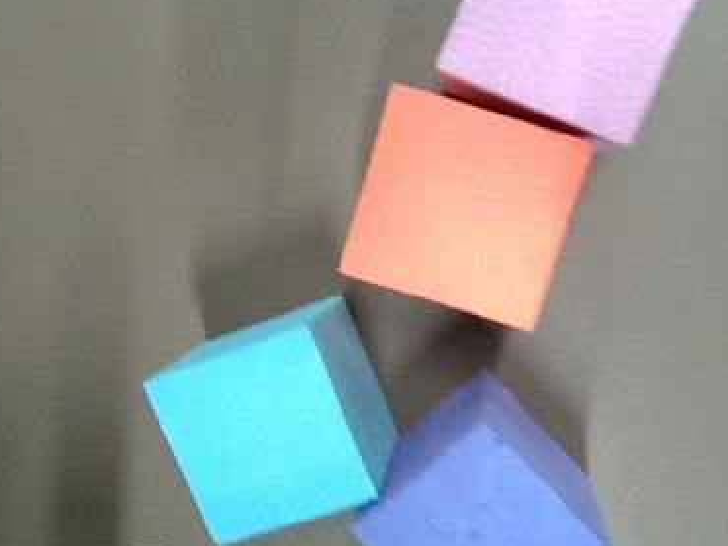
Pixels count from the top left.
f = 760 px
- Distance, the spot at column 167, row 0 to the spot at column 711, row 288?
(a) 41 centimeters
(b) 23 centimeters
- b
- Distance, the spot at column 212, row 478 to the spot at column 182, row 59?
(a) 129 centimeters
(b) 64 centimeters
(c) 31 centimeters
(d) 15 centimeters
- d
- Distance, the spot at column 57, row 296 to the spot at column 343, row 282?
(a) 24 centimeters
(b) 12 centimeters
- b
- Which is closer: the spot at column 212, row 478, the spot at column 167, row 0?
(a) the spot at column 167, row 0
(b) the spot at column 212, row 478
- b
